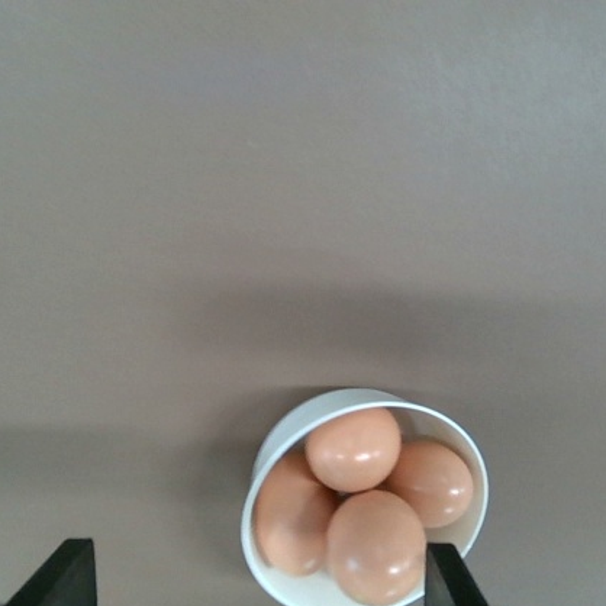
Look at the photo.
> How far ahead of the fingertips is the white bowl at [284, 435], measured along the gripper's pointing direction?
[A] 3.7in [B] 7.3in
[A] 3.7in
